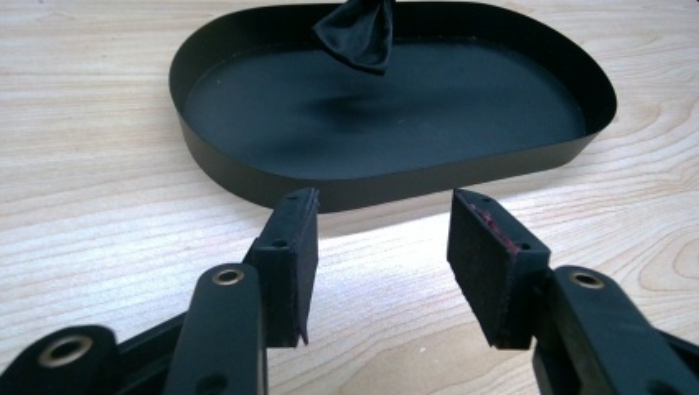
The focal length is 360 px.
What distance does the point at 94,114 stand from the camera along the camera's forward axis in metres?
0.20

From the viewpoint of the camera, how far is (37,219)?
0.532 feet

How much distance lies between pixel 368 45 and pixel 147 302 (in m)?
0.17

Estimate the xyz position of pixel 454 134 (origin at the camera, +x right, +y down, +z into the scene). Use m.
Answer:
(0.070, -0.043, 0.239)

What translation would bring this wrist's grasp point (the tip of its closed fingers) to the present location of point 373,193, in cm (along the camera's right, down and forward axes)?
(0.3, -1.0, 7.1)

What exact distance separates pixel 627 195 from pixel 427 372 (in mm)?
188

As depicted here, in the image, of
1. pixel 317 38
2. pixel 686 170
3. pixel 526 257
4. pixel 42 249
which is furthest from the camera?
pixel 686 170

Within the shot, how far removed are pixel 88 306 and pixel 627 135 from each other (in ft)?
1.17

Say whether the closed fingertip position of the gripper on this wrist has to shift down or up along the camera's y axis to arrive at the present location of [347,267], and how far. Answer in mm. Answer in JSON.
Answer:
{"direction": "down", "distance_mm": 26}

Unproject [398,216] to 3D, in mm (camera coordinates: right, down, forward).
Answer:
(26, 10, 196)

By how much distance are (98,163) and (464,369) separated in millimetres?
205

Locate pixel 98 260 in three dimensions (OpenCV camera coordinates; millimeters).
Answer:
(-111, 28, 156)

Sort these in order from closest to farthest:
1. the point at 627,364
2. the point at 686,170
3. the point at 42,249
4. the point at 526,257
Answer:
1. the point at 627,364
2. the point at 526,257
3. the point at 42,249
4. the point at 686,170

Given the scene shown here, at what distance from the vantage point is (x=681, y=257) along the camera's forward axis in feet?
0.69

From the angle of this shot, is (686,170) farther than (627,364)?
Yes

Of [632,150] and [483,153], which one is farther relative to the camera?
[632,150]

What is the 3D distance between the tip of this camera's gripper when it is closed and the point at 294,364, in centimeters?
7.5

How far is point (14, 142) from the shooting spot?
183mm

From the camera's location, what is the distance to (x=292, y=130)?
0.22 meters

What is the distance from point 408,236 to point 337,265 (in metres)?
0.04

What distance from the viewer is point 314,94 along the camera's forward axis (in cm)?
23.8

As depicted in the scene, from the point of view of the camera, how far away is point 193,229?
172 millimetres

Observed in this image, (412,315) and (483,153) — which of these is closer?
(412,315)

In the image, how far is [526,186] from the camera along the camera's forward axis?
22.4 cm

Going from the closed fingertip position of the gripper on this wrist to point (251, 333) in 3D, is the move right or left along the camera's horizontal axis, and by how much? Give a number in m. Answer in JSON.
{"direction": "left", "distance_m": 0.025}

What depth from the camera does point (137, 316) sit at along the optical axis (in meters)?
0.15

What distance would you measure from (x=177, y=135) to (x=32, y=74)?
9.9 centimetres
